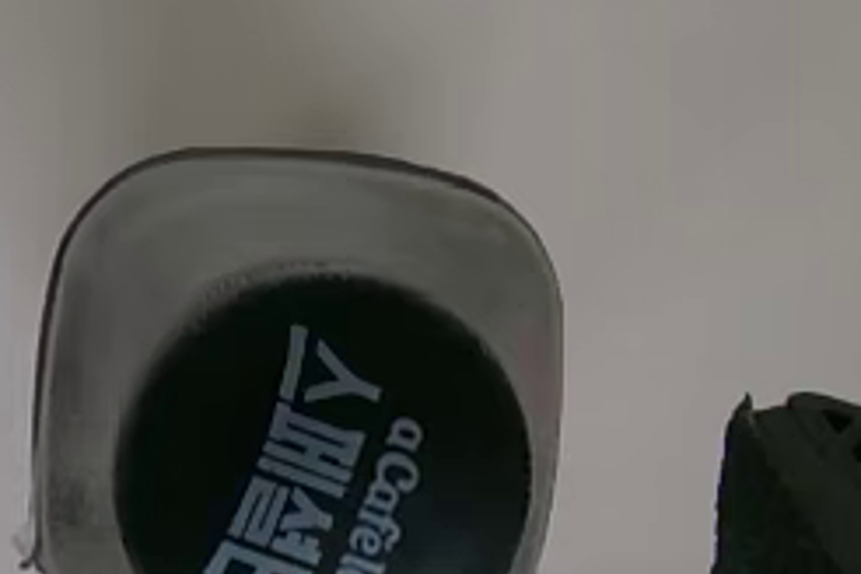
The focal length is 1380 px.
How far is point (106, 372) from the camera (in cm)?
15.6
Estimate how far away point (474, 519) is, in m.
0.128
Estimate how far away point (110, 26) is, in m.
0.281
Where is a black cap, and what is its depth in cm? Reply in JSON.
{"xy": [327, 460], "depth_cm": 12.6}
